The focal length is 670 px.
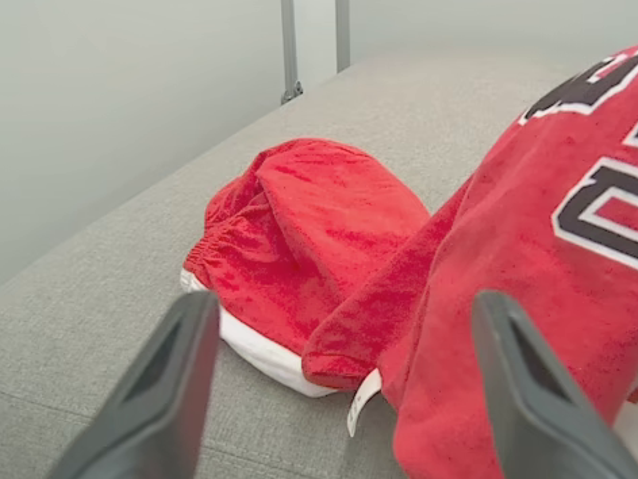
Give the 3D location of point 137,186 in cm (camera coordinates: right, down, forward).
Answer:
(-29.0, -8.6, 109.6)

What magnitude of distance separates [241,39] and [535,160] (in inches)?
49.02

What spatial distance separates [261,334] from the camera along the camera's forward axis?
381 millimetres

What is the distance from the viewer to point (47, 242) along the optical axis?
925mm

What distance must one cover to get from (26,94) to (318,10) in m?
0.85

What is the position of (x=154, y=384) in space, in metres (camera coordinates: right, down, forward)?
(-0.022, 0.020, 0.090)

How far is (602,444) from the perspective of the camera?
69 mm

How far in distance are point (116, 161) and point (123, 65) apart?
0.470 feet

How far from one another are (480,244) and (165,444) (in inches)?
4.99

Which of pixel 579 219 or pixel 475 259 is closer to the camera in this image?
pixel 579 219

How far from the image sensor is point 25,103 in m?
0.85

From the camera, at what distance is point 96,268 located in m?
0.51

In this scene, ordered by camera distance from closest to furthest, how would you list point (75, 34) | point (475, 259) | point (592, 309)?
point (592, 309), point (475, 259), point (75, 34)

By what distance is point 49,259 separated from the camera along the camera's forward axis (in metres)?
0.56

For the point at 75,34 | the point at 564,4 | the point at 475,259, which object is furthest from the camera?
the point at 564,4

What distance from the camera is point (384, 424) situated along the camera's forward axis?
34.8cm

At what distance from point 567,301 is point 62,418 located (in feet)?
1.11

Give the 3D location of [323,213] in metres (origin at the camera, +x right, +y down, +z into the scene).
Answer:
(0.004, -0.016, 0.396)

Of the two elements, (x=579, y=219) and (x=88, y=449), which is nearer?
(x=88, y=449)

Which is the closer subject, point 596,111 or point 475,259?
point 596,111

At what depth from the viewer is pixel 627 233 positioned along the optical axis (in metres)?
0.15

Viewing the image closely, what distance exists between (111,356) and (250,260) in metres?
0.11

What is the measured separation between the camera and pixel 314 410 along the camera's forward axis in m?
0.36
